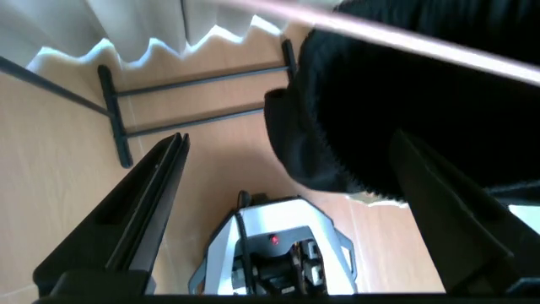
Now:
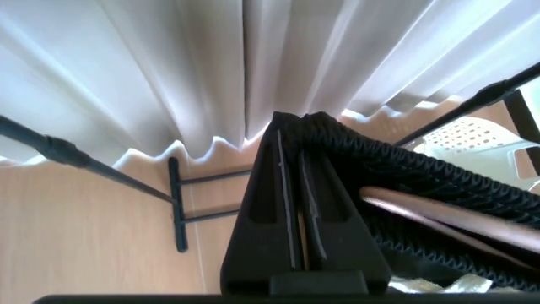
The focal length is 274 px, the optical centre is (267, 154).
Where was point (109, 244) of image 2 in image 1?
[40, 164]
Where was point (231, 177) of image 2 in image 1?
[175, 88]
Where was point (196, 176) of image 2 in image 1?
[133, 87]
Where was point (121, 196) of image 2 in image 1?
[44, 111]
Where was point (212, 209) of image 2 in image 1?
[156, 123]
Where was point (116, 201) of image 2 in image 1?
[39, 117]
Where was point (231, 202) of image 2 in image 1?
[176, 115]
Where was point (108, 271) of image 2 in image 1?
[45, 191]
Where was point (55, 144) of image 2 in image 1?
out of view
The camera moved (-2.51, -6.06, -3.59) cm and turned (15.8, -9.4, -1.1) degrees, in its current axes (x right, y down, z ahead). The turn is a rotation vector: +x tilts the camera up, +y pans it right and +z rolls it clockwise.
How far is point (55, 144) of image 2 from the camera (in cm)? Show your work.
Match in image 1: out of view, so can't triangulate
Depth by eye ≈ 38.1 cm
